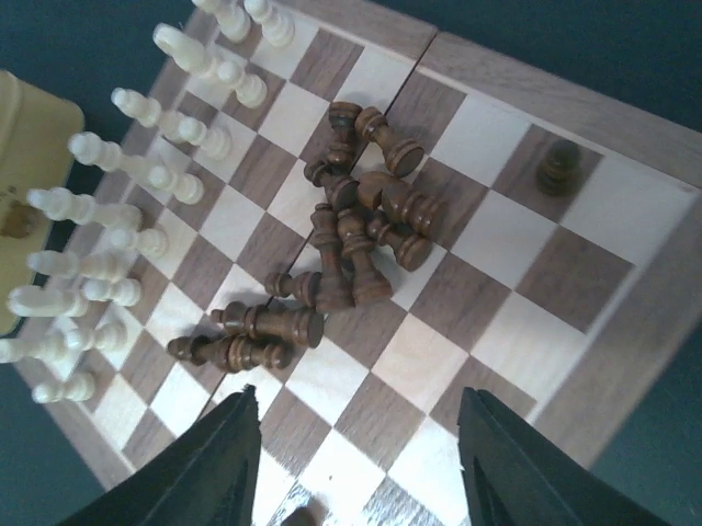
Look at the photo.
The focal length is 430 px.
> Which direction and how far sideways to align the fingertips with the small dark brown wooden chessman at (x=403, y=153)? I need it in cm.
right by 1.8
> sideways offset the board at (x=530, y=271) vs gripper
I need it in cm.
right by 6.7
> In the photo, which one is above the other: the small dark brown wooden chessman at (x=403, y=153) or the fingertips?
the small dark brown wooden chessman at (x=403, y=153)
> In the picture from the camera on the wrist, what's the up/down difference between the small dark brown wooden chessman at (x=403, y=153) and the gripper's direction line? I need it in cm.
up by 3.6
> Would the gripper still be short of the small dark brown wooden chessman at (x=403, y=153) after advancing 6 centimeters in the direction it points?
yes
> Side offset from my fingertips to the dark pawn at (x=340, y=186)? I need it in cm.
left by 0.7
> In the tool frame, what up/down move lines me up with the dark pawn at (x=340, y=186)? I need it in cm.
up by 2.1
